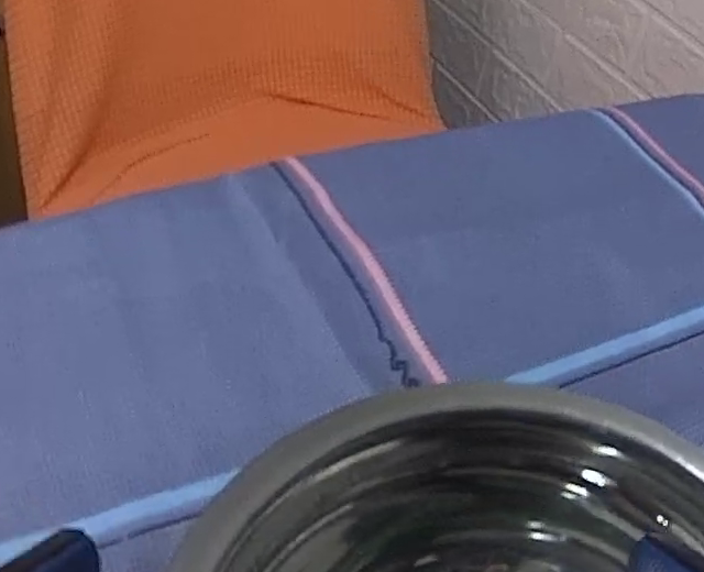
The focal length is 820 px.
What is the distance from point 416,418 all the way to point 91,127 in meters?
0.558

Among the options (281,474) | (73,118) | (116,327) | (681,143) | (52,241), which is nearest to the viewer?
(281,474)

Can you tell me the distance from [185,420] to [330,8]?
0.572 m

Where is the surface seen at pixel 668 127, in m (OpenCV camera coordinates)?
(0.148, -0.077, 0.362)

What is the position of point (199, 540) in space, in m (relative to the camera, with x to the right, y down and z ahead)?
(-0.029, 0.047, 0.146)

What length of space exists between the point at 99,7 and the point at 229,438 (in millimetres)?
514

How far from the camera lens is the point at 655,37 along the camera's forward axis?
2.151ft

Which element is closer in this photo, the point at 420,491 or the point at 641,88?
the point at 420,491

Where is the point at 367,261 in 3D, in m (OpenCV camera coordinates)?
(0.005, -0.008, 0.268)

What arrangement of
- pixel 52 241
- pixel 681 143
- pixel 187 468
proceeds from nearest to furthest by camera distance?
pixel 187 468, pixel 52 241, pixel 681 143

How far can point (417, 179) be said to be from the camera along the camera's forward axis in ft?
0.999

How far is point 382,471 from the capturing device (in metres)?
0.167

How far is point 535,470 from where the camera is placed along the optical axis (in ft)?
0.578

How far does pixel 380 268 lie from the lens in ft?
0.875

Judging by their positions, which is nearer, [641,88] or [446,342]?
[446,342]

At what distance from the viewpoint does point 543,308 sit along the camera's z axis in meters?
0.264

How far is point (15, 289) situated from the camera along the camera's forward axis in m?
0.241

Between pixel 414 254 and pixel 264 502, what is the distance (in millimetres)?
136

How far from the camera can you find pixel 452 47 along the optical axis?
0.936 m

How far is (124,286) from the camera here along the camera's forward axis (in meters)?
0.247

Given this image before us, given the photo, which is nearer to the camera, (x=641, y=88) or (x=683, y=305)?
(x=683, y=305)

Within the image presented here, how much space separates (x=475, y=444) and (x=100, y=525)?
0.094m

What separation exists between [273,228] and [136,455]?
9.8 centimetres
